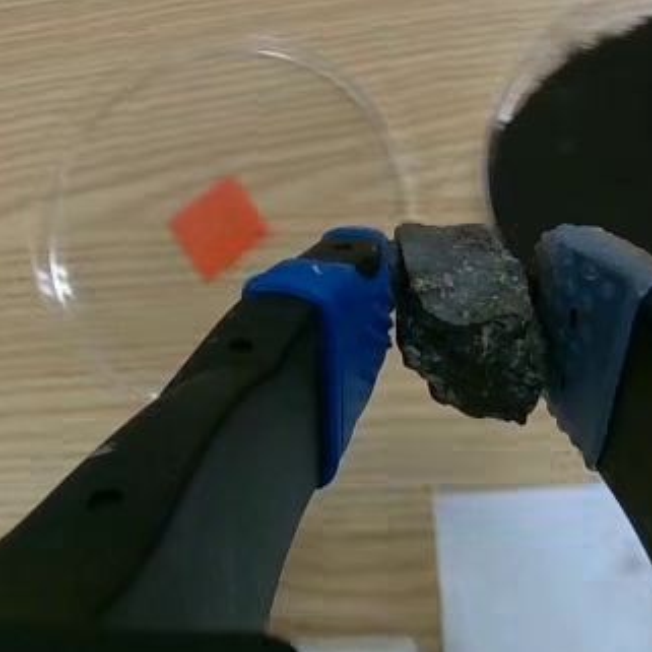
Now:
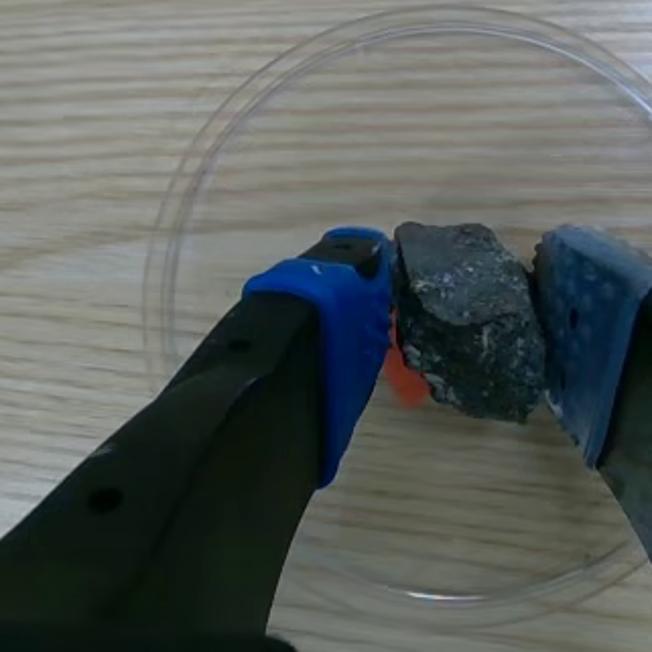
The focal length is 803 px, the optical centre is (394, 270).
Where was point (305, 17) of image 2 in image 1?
[134, 56]
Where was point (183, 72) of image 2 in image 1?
[58, 98]
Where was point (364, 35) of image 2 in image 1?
[171, 62]
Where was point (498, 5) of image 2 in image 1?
[250, 34]
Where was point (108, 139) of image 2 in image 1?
[10, 145]
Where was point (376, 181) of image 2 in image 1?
[184, 146]
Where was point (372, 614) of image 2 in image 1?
hidden
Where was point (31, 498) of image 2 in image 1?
out of view
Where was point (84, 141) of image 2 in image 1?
out of view
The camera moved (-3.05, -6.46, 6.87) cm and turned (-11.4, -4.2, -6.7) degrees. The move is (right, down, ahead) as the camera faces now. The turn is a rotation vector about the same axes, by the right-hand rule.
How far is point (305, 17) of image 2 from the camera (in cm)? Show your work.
In image 1: (134, 56)
Lens distortion: small
Without the rotation = (134, 56) rotated by (11.4, 4.2, 6.7) degrees = (217, -149)
Shift in y = -149 - 17 = -166 px
Pixels from centre = -149 - 270 = -419 px
Depth = (focal length · move down - pixels from centre · move ahead) / shift = (803 · (-6.46) - (-419) · 6.87) / (-166) = (-5187.38 - (-2878.53)) / (-166) = -2308.85 / (-166) = 13.9 cm
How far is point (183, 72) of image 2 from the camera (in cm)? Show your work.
In image 1: (58, 98)
Lens distortion: small
Without the rotation = (58, 98) rotated by (11.4, 4.2, 6.7) degrees = (137, -109)
Shift in y = -109 - 72 = -181 px
Pixels from centre = -109 - 270 = -379 px
Depth = (focal length · move down - pixels from centre · move ahead) / shift = (803 · (-6.46) - (-379) · 6.87) / (-181) = (-5187.38 - (-2603.73)) / (-181) = -2583.65 / (-181) = 14.3 cm
